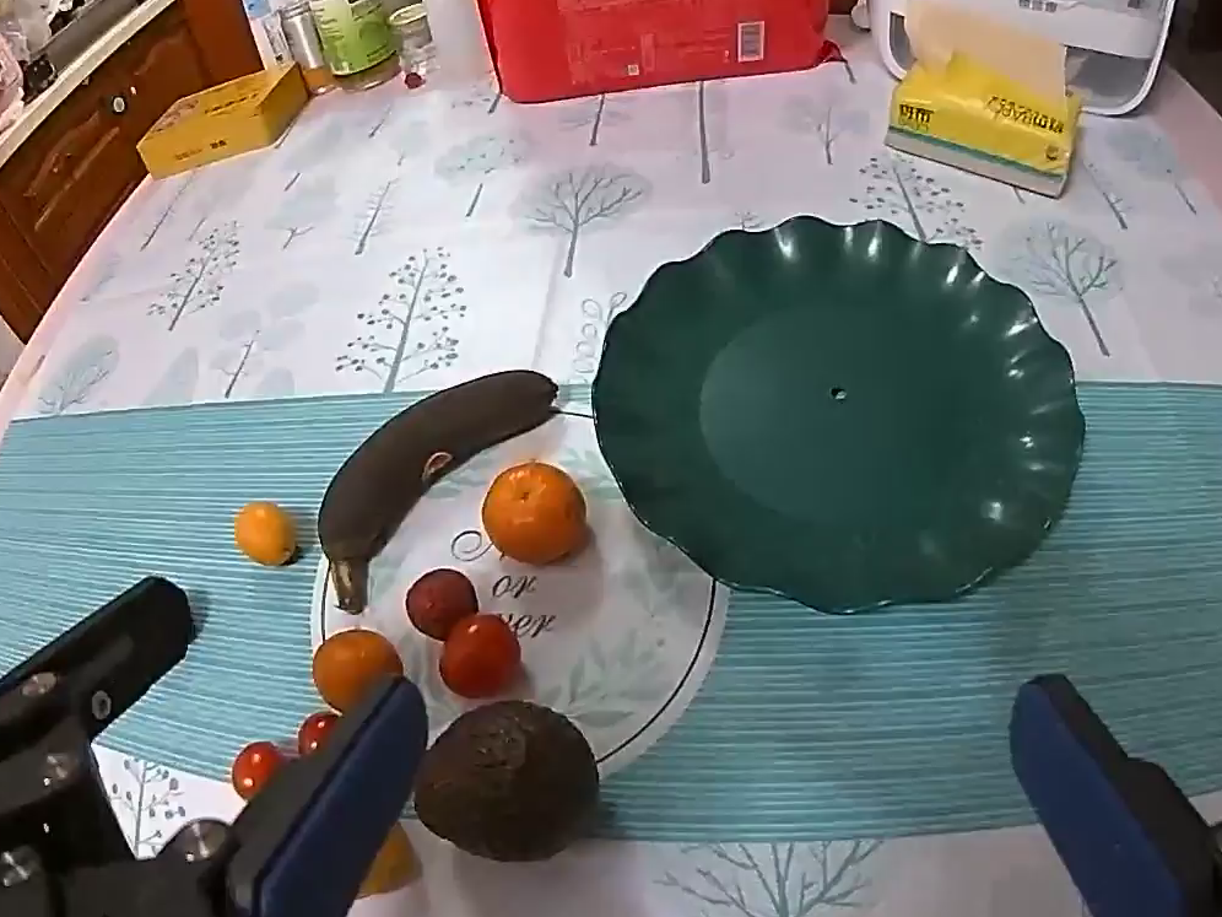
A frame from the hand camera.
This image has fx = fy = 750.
If someone claimed the dark green plate at x=841, y=417 is smaller than the orange at x=534, y=506, would they be in error?
A. no
B. yes

B.

If a gripper carried one of them right in front of its camera, which would leave more of the scene visible, the dark green plate at x=841, y=417 or the orange at x=534, y=506?
A. the orange
B. the dark green plate

A.

